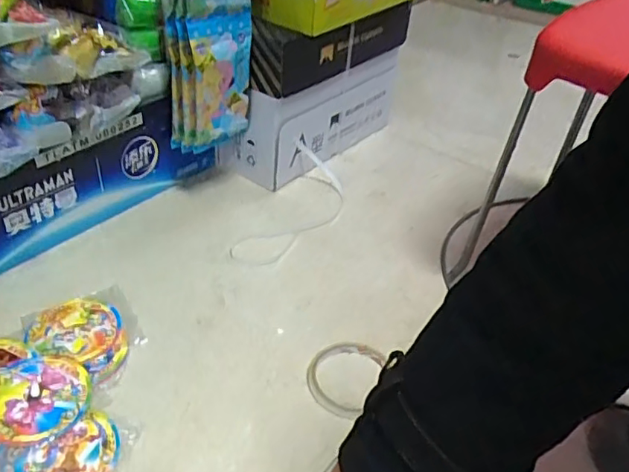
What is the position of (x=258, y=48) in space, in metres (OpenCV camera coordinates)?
(-0.071, -0.236, 0.719)

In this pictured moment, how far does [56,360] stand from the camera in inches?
22.11

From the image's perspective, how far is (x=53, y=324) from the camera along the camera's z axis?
60.0 cm

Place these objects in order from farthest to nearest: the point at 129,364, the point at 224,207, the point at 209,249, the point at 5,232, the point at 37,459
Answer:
the point at 224,207
the point at 209,249
the point at 5,232
the point at 129,364
the point at 37,459

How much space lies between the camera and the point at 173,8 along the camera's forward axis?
25.54 inches

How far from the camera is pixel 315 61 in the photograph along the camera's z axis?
0.751 m

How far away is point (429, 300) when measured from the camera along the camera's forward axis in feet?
2.177

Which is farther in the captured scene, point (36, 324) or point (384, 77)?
point (384, 77)

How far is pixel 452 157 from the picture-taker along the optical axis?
972mm

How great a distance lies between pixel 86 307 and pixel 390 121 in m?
0.625

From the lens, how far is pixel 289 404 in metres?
0.554

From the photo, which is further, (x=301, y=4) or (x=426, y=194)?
(x=426, y=194)

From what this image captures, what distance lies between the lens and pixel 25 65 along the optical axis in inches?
21.98

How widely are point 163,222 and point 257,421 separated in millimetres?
344

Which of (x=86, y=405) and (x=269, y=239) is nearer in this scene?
(x=86, y=405)

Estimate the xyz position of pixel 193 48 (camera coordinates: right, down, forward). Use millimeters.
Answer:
(-140, -217, 656)

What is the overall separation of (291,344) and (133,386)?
16.7 centimetres

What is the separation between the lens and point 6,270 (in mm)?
662

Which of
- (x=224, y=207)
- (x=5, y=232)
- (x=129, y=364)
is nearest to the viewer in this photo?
(x=129, y=364)

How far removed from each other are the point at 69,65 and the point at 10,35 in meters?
0.075

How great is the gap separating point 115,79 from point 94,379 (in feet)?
1.105

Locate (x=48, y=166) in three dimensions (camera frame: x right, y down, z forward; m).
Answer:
(-0.309, -0.081, 0.648)

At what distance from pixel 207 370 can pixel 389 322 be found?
0.672ft
